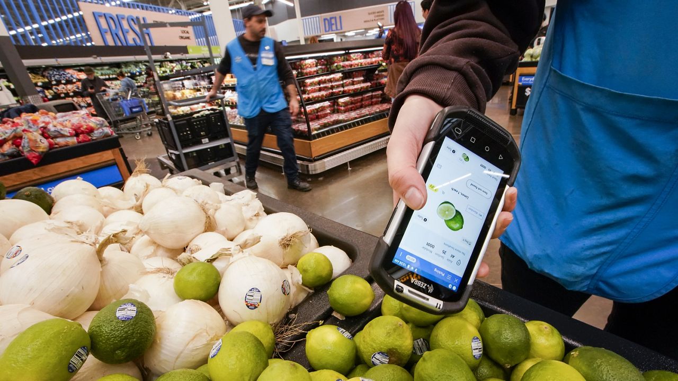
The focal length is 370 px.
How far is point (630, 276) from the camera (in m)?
0.352
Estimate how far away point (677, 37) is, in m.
0.298
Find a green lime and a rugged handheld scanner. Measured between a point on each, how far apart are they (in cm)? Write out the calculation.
Green lime: pixel (602, 364), depth ≈ 25.8 cm
Rugged handheld scanner: pixel (449, 212), depth ≈ 31.2 cm
Gap in the image plane ≈ 13.9 cm
Depth gap = 31.2 - 25.8 = 5.4 cm
Straight-line distance = √(gap in the image plane² + depth gap²) = √(13.9² + 5.4²) = 14.9 cm
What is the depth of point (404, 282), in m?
0.285
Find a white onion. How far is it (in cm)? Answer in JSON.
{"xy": [184, 337], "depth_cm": 31.9}
